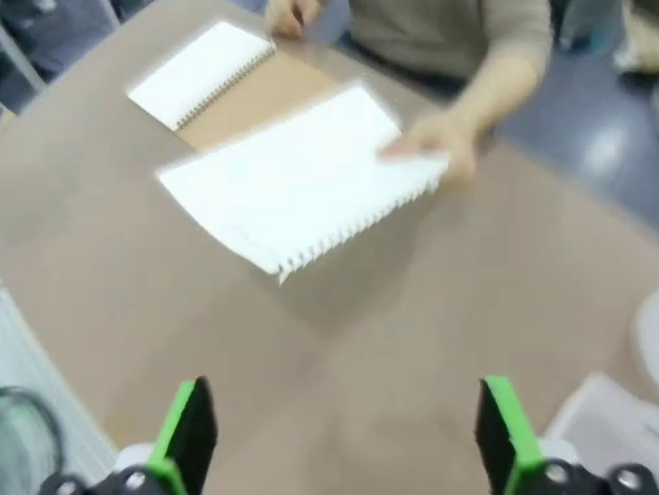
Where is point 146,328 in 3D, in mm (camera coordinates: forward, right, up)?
(519, -214, -93)

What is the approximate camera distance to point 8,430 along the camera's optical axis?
2.038ft

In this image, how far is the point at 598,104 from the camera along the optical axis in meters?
1.662

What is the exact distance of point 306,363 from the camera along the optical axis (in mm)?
480

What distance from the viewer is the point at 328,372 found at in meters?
0.472

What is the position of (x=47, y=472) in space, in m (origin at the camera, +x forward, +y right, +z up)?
(0.587, -0.449, -0.347)

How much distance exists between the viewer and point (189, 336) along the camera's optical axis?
0.508 meters

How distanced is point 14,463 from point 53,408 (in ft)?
0.434

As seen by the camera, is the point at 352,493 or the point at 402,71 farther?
the point at 402,71

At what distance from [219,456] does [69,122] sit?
58.7cm

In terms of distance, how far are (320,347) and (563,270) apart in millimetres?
285

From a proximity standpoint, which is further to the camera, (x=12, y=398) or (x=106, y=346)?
(x=12, y=398)

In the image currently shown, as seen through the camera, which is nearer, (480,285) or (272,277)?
(480,285)

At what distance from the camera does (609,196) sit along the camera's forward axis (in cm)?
148.1

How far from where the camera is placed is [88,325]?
0.529 metres

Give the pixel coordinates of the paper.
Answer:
(302, 182)

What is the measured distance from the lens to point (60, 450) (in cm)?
60.2

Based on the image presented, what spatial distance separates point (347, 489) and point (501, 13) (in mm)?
612
